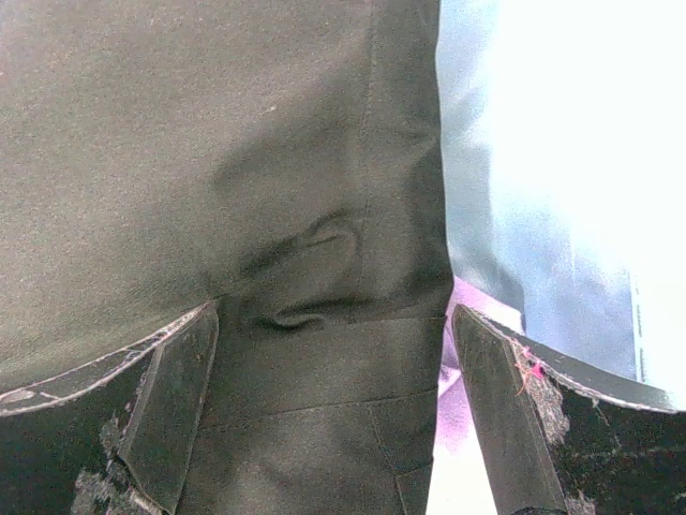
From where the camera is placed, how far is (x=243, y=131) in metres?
0.15

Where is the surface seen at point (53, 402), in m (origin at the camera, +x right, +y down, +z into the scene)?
(-0.047, 0.024, 0.068)

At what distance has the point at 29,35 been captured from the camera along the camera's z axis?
0.506 feet

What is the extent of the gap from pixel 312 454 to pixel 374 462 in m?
0.02

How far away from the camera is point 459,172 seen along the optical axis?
202 mm

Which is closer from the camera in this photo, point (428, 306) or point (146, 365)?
point (146, 365)

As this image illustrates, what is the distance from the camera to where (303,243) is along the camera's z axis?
159 mm

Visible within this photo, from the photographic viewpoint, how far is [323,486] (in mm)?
149

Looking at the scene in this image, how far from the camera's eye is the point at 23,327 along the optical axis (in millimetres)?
151

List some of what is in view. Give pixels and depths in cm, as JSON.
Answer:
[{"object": "black cloth", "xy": [214, 161], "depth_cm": 15.3}]

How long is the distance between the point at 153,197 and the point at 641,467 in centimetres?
15.6

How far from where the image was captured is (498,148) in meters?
0.19

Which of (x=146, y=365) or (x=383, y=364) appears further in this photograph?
(x=383, y=364)

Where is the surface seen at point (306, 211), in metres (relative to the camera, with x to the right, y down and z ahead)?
(-0.013, -0.018, 0.158)

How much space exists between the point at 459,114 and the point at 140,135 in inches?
5.60

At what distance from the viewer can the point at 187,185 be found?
154 millimetres

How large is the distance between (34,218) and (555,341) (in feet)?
0.70

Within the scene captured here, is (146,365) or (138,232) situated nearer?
(146,365)
